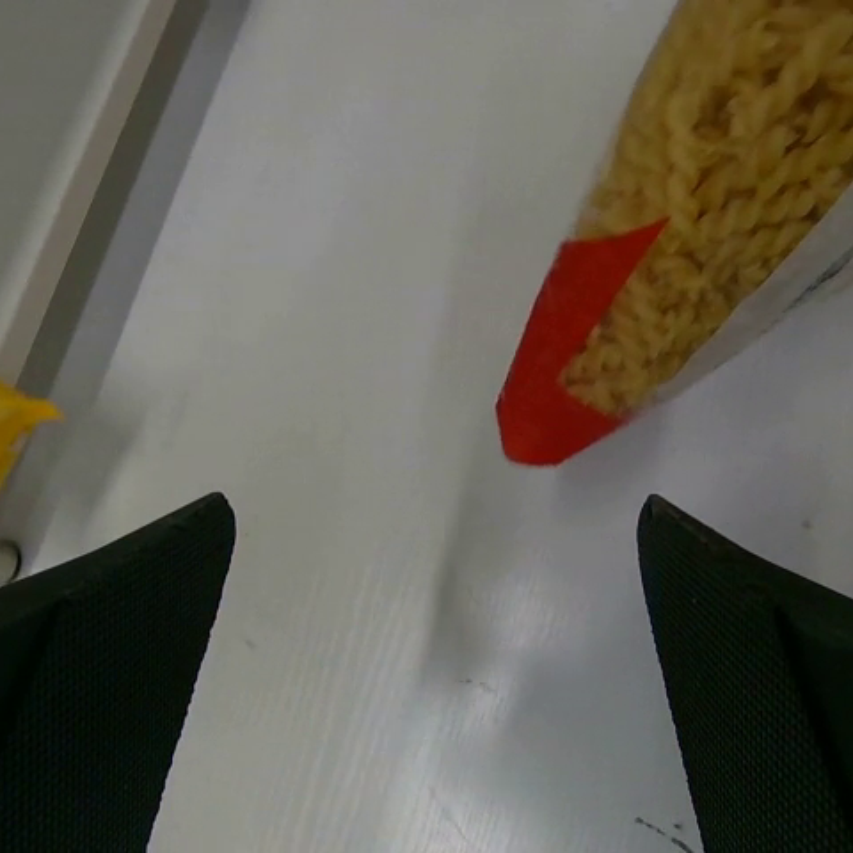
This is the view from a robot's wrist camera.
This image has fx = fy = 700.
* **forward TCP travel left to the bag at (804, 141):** 0.048 m
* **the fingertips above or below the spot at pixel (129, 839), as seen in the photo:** above
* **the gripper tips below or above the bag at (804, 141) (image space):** below
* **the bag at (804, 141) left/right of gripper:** right
